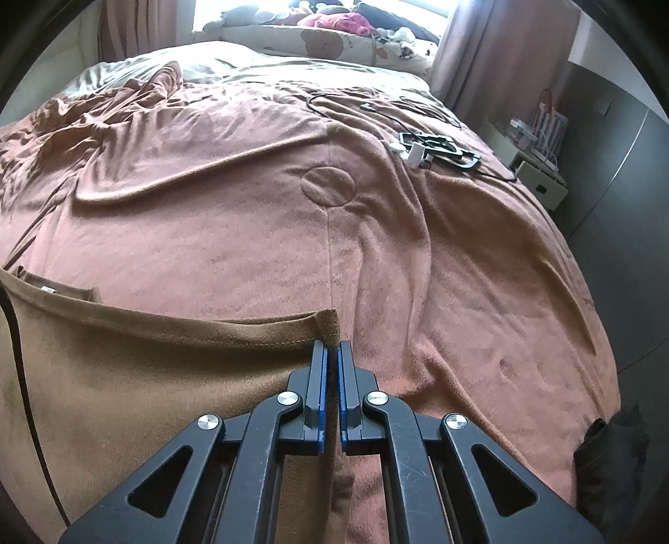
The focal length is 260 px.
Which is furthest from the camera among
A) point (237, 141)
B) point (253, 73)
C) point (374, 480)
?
point (253, 73)

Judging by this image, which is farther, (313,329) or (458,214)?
(458,214)

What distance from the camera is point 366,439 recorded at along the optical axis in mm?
68

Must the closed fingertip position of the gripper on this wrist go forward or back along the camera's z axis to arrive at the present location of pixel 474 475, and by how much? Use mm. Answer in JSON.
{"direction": "back", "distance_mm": 85}

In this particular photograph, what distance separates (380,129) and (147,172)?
31.1 cm

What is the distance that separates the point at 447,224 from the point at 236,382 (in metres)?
0.206

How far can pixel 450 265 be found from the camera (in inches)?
7.78

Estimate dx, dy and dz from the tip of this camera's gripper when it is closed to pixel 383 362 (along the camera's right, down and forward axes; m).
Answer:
(0.032, 0.013, 0.026)

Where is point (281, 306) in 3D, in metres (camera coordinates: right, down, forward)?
(-0.032, 0.016, 0.171)

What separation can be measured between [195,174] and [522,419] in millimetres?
346

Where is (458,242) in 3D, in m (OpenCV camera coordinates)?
(0.111, -0.033, 0.209)

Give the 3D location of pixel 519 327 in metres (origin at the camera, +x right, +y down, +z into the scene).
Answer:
(0.160, 0.039, 0.179)

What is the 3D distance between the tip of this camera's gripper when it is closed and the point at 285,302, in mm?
58

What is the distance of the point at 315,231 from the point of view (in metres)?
0.202

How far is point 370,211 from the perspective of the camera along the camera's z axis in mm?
219

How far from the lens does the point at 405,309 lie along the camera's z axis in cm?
17.6

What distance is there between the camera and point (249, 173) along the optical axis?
0.226 m

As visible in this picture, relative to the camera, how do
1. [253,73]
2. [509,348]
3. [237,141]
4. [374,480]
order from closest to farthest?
1. [374,480]
2. [509,348]
3. [237,141]
4. [253,73]

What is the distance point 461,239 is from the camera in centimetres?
21.0

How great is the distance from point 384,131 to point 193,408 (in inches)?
15.44

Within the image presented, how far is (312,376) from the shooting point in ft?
0.311

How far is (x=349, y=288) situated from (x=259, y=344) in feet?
0.236

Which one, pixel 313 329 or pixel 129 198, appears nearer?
pixel 313 329

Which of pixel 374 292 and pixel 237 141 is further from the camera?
pixel 237 141

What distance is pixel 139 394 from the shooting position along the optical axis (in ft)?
0.400

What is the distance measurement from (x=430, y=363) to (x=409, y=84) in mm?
1038

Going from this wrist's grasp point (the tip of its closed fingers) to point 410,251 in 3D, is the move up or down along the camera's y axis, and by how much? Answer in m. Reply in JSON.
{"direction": "up", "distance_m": 0.060}
